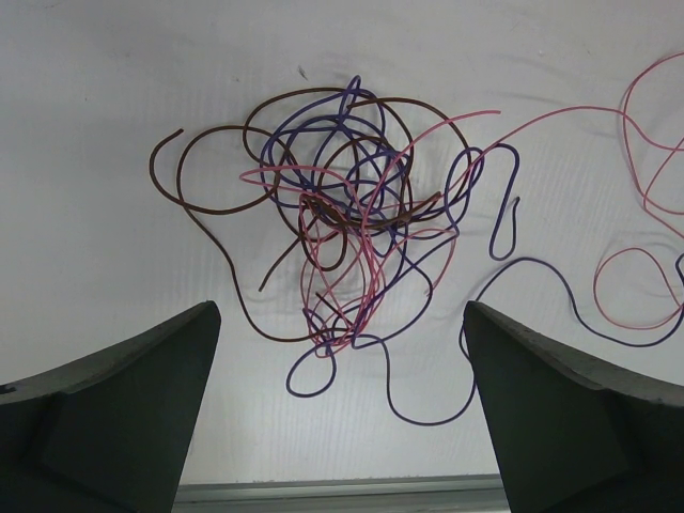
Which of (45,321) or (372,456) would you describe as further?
(372,456)

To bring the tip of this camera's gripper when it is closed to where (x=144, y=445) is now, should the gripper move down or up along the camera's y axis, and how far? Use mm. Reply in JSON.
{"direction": "down", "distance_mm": 25}

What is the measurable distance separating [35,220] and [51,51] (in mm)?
83

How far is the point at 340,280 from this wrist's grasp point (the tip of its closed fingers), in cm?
10.7

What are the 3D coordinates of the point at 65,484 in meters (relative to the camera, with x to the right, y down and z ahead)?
(-0.047, 0.038, 0.070)

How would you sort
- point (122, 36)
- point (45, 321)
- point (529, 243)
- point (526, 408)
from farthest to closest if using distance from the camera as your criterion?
1. point (529, 243)
2. point (45, 321)
3. point (122, 36)
4. point (526, 408)

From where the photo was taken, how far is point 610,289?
298 millimetres

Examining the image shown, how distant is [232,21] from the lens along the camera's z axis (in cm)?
20.1

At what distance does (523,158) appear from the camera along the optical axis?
0.252 m

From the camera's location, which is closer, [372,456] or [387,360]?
[387,360]

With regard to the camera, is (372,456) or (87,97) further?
(372,456)

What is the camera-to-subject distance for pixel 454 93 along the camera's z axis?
0.758ft

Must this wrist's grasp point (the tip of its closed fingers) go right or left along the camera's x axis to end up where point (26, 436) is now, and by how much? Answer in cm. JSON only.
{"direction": "left", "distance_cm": 4.5}

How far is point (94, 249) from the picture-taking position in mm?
224

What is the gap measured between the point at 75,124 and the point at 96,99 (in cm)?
1.6

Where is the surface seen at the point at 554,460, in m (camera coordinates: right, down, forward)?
(0.044, 0.041, 0.087)

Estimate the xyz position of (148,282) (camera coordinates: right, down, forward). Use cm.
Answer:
(-11.1, 1.1, 23.6)

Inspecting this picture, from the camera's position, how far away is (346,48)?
0.701 ft

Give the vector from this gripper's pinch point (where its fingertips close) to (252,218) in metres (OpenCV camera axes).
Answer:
(-0.050, -0.042, 0.085)

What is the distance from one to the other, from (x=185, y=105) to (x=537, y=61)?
0.632ft

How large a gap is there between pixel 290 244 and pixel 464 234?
0.108m

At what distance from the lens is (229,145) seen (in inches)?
8.63

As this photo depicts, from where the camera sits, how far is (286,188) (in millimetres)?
231

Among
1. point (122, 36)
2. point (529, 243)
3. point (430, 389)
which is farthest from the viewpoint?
point (430, 389)

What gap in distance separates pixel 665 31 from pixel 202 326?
29.8cm

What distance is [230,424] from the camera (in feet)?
0.911

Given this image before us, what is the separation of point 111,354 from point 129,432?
0.018m
